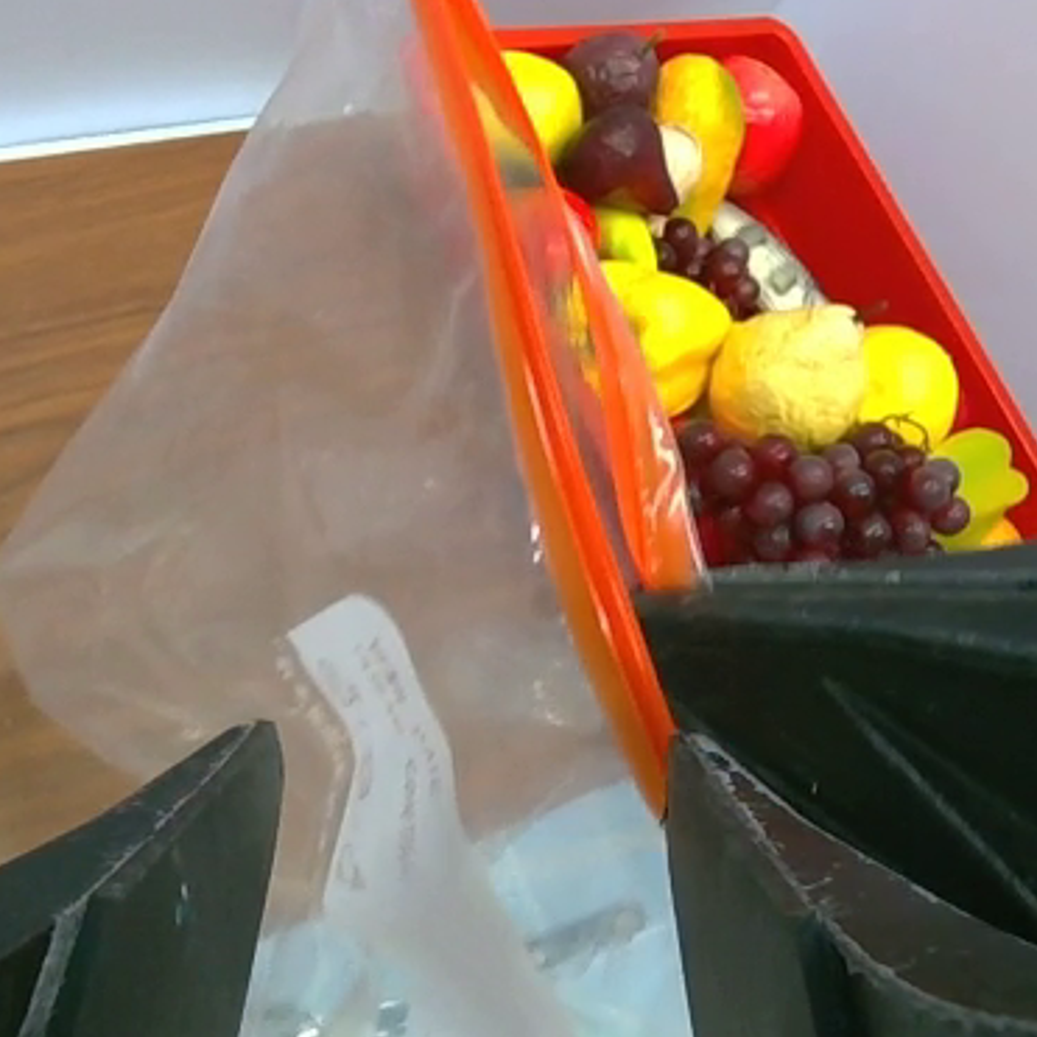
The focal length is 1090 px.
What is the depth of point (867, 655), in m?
0.156
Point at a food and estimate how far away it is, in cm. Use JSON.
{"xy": [786, 378], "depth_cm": 51.2}
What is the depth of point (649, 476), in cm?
17.4
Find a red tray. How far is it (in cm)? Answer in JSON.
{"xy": [831, 211], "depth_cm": 69.0}
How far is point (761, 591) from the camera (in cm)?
16.9
